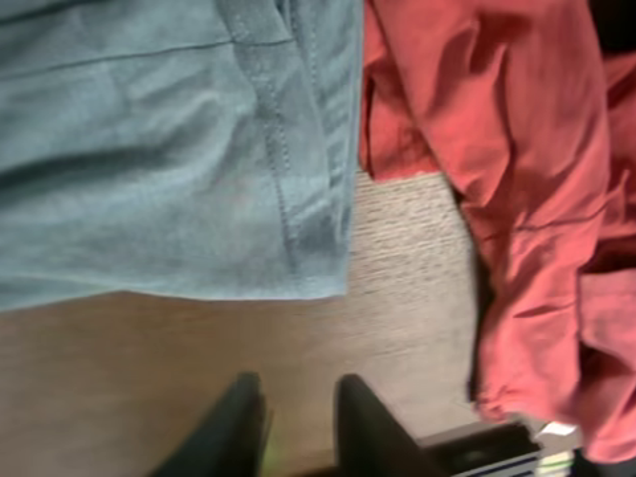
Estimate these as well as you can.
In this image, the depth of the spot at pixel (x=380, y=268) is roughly 0.22 metres.
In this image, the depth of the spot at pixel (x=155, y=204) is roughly 0.17 metres.
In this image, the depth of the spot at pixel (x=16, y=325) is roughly 0.19 metres.
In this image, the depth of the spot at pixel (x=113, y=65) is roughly 0.14 metres.
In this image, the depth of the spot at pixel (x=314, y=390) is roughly 0.25 metres.
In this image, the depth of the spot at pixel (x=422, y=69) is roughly 0.14 metres.
